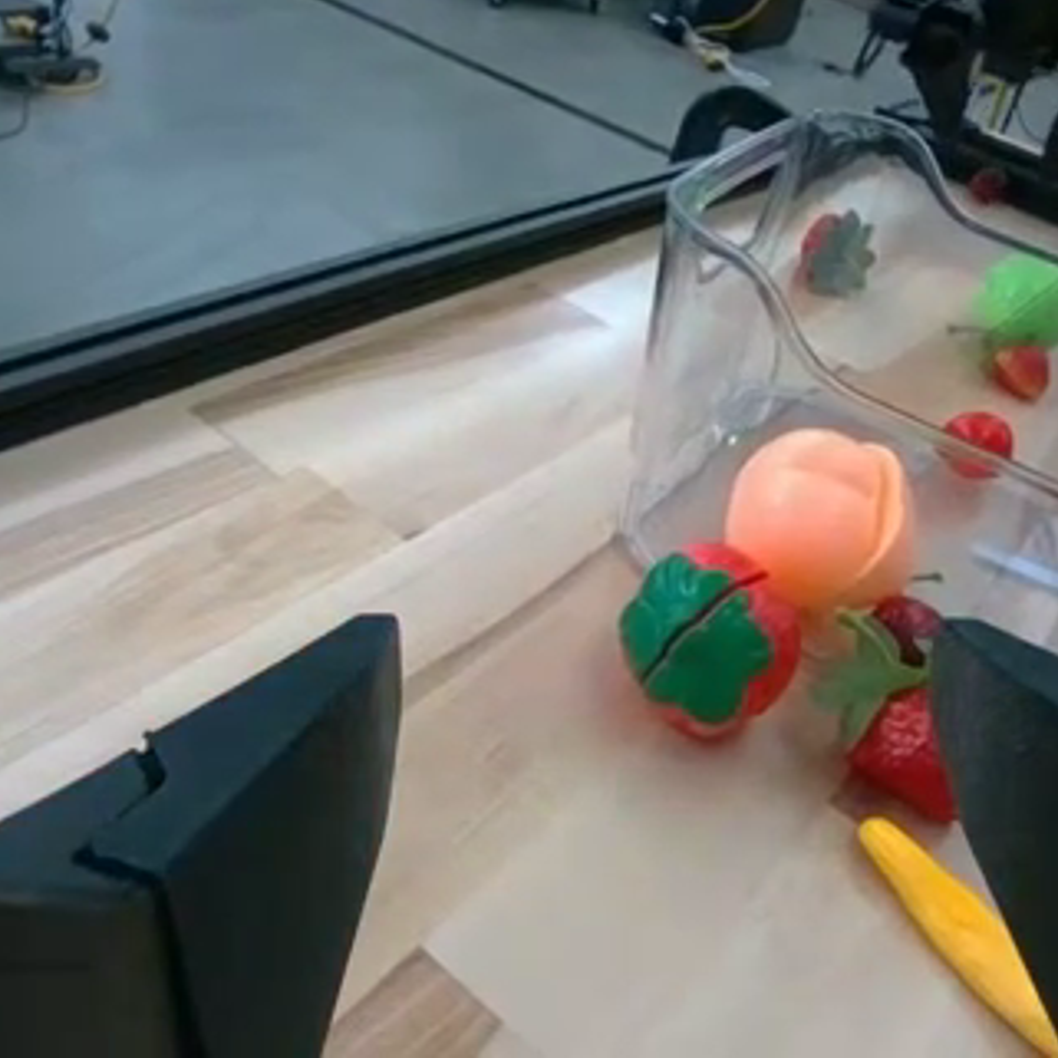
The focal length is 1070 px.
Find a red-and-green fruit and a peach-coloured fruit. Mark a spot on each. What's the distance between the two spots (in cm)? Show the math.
Red-and-green fruit: at (710, 641), depth ~ 26.3 cm
Peach-coloured fruit: at (822, 515), depth ~ 27.5 cm
Offset in the image plane ~ 4.3 cm
Depth offset = 27.5 - 26.3 = 1.2 cm
Straight-line distance = sqrt(offset in the image plane**2 + depth offset**2) = sqrt(4.3**2 + 1.2**2) = 4.5 cm
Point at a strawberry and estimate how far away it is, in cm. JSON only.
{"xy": [904, 753], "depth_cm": 27.4}
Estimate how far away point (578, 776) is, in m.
0.276
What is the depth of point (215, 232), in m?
1.959
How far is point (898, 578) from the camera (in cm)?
27.8
